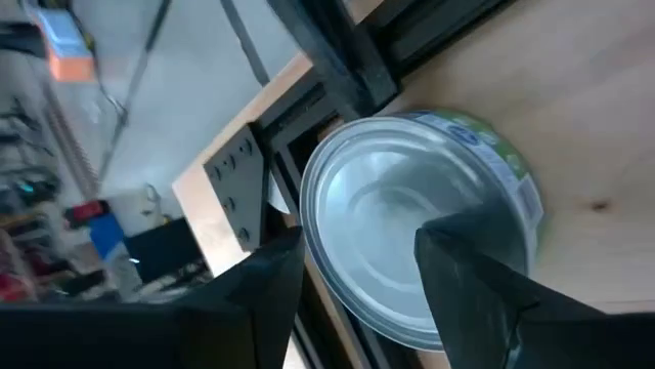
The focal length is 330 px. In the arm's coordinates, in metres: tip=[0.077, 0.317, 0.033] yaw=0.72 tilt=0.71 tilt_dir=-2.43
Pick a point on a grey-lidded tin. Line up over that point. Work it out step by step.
Grey-lidded tin: at (409, 195)
Where the gripper would land: (384, 231)
Error right in the image ~ 0.008 m
Error up in the image ~ 0.015 m
Image right, in the arm's axes = (cos(yaw), sin(yaw)) = (cos(0.72), sin(0.72)) = (0.752, 0.659)
Image up, in the arm's axes = (-sin(yaw), cos(yaw)) = (-0.659, 0.752)
Move = error right * image right + error up * image up = 0.008 * (0.752, 0.659) + 0.015 * (-0.659, 0.752) = (-0.004, 0.017) m
Target = tip + move = (0.077, 0.317) + (-0.004, 0.017) = (0.073, 0.334) m
Length of the move = sqrt((-0.004)**2 + 0.017**2) = 0.017 m
Lined up already (within 0.02 m)? 0.017 < 0.02, so yes
